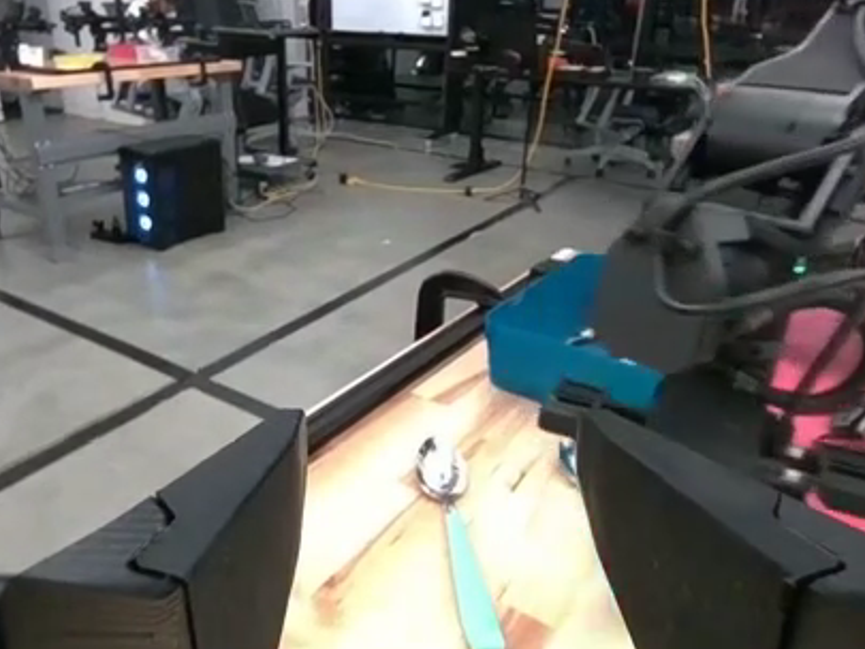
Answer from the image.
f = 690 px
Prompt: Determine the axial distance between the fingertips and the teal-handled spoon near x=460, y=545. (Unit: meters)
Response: 0.273 meters

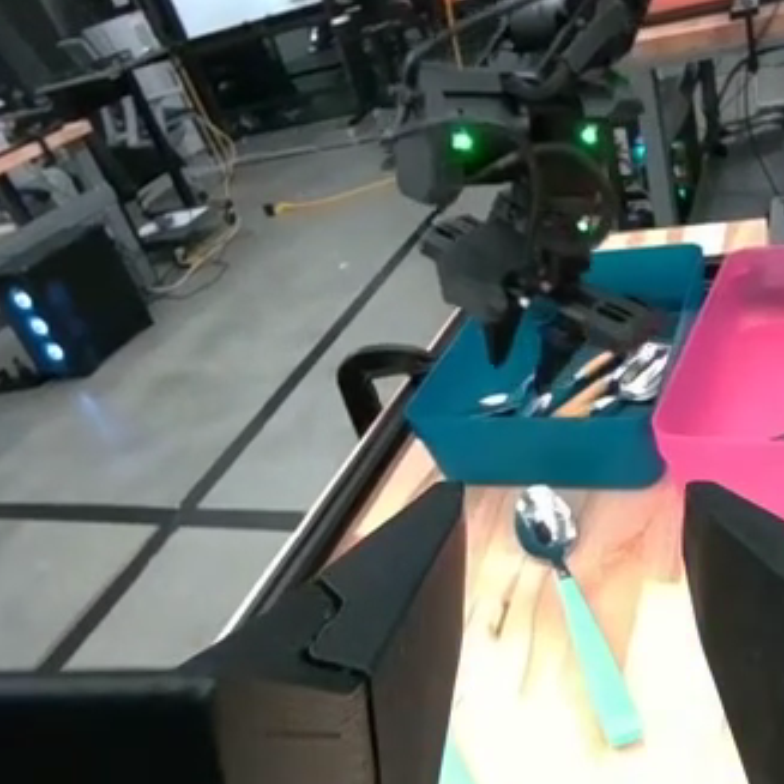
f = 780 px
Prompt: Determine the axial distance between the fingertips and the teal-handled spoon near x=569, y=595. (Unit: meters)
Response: 0.288 meters

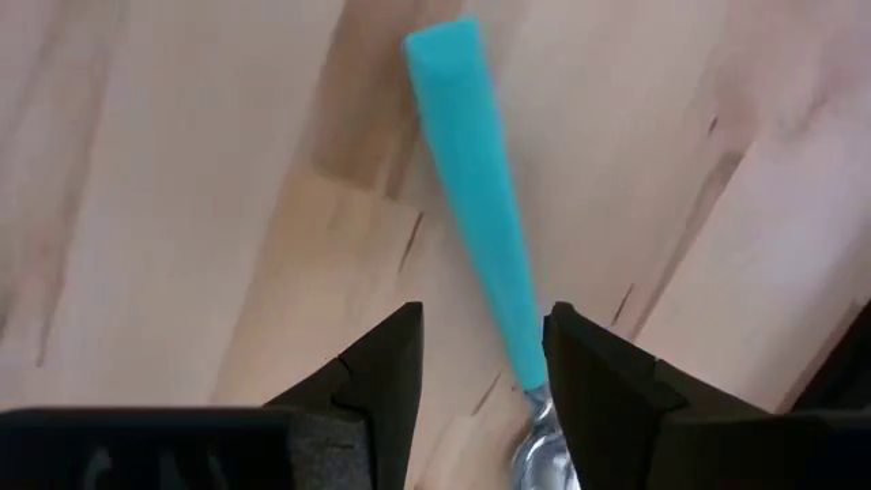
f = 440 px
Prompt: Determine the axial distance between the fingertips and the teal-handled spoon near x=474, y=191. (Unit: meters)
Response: 0.025 meters

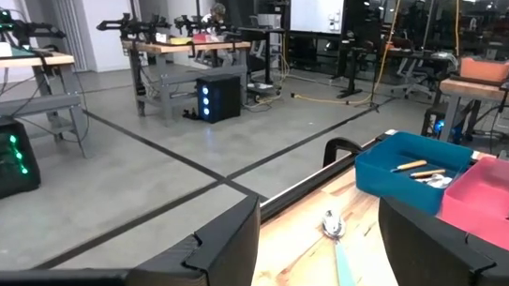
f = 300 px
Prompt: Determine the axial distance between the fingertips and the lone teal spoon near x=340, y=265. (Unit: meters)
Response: 0.255 meters

